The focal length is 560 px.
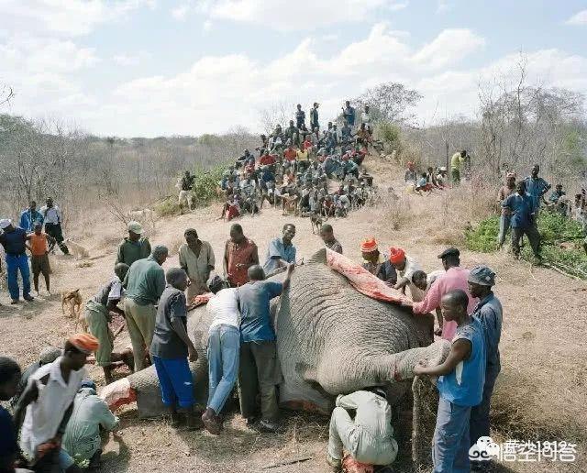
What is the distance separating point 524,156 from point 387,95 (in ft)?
60.9

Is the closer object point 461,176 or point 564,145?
point 461,176

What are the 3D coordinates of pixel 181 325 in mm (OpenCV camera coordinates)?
(-1033, 822, 5188)

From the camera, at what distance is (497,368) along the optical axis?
451 centimetres

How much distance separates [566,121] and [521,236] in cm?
4057

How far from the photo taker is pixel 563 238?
12.1 m

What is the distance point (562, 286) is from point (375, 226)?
615 centimetres

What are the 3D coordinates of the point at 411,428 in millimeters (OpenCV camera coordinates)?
(1034, 1686, 4949)

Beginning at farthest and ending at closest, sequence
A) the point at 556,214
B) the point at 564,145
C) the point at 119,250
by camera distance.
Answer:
the point at 564,145
the point at 556,214
the point at 119,250

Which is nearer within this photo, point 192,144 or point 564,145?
point 564,145

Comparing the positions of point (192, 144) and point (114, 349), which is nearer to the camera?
point (114, 349)

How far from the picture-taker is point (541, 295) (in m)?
9.31

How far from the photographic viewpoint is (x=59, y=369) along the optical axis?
3693 millimetres

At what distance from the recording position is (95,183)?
112ft

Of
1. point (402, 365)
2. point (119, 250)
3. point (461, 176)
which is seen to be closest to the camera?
point (402, 365)

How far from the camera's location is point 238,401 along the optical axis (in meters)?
5.94

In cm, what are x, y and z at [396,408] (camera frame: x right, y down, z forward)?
(92, 153, 501)

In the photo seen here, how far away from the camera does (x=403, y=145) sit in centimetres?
2495

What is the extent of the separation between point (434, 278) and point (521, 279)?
15.6 feet

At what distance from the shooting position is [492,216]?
13.6 metres

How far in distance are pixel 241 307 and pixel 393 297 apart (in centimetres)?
151

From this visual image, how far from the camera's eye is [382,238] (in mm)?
14180

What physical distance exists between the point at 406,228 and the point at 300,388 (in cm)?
1007
